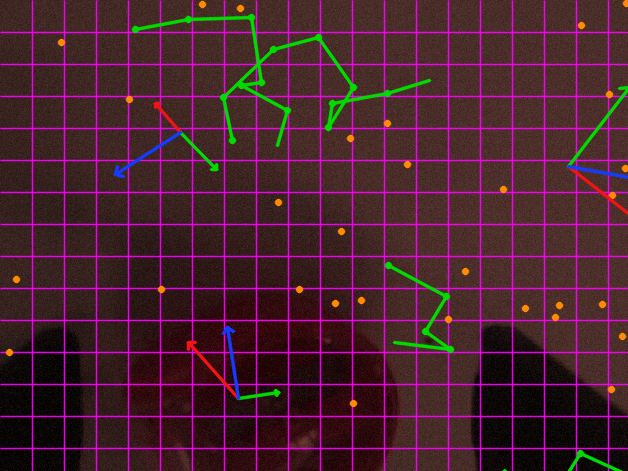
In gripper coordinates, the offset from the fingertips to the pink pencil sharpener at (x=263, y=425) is 0.2 cm to the left, 0.6 cm down and 0.2 cm back.
